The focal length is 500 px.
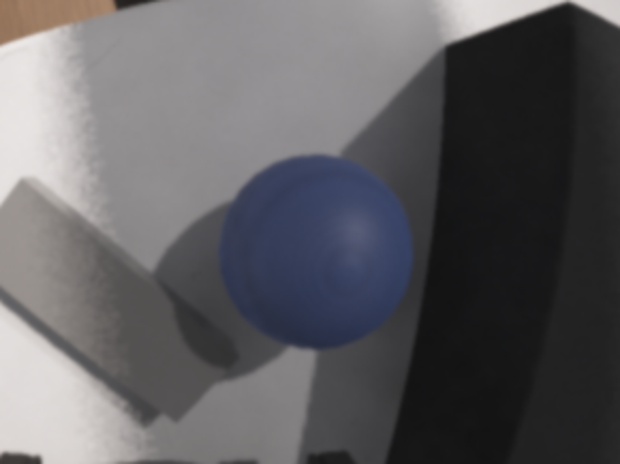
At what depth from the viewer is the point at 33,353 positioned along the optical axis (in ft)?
0.38

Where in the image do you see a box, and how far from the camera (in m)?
[563, 298], 0.094 m

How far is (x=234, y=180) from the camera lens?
0.411 ft

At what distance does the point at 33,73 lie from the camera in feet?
0.35

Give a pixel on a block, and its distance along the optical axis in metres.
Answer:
(101, 298), 0.107 metres

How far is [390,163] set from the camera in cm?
13.7

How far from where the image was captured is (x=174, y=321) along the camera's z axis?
11.2 cm

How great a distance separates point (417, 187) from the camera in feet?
0.46

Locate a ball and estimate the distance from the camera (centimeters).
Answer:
(315, 251), 9.0 centimeters
